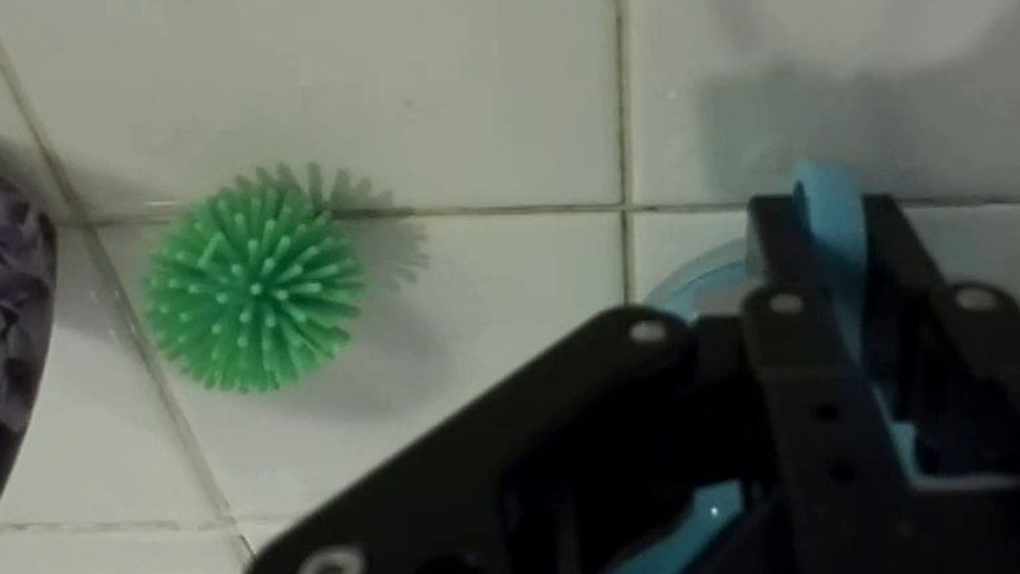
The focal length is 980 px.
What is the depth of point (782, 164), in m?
0.194
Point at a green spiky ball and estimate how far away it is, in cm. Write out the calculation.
Position in the image: (258, 274)
Opposite edges: (178, 367), (328, 217)
Apparent size = sqrt((328 - 178)^2 + (367 - 217)^2) = 212 px
Real size: about 3.7 cm
Depth = focal length * real size / apparent size = 980 * 3.7 / 212 = 17.1 cm
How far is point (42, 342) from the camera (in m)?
0.178
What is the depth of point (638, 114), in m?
0.185
